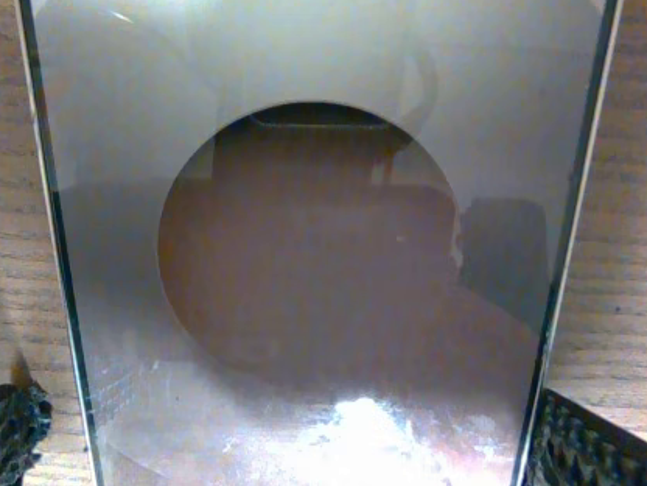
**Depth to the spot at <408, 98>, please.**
It's roughly 69 millimetres from the lens.

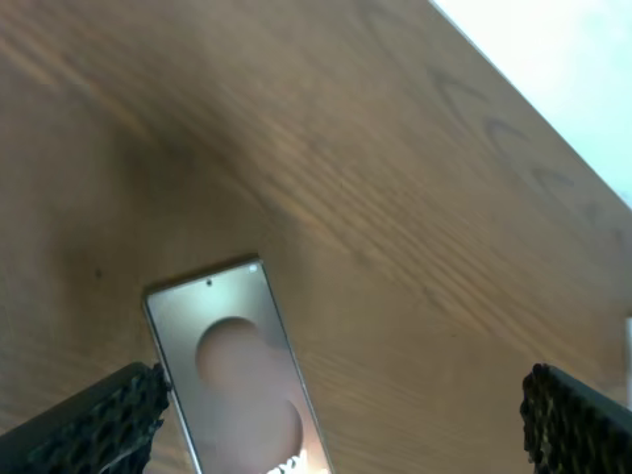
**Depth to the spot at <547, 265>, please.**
It's roughly 506 millimetres from the lens.

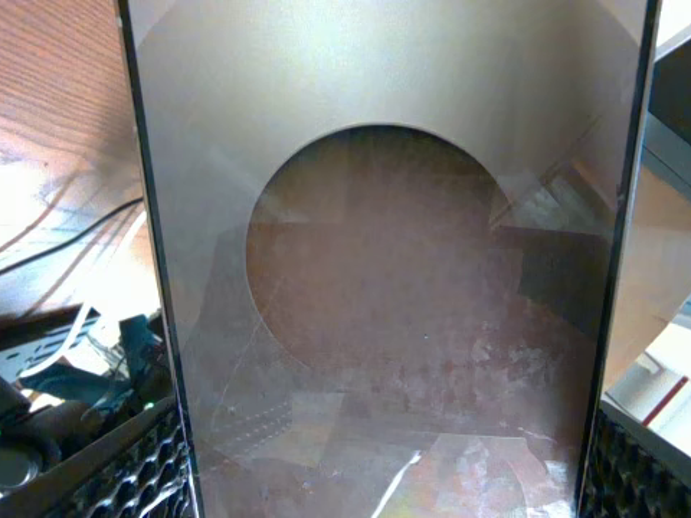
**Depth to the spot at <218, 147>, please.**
It's roughly 76 millimetres from the lens.

